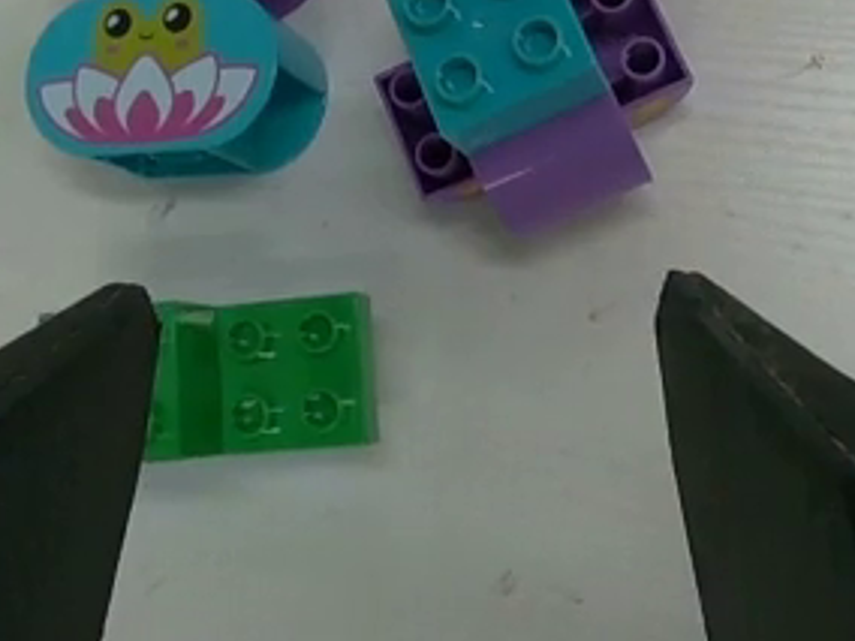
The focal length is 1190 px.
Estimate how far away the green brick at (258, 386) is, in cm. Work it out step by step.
Real span: about 3.1 cm
Endpoints: (254, 306), (262, 453)
Span in the image = sqrt((262 - 254)^2 + (453 - 306)^2) = 147 px
Distance = focal length * real span / span in the image = 1190 * 3.1 / 147 = 25.1 cm
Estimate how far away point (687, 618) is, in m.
0.246
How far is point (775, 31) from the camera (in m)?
0.264
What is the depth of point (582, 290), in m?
0.264
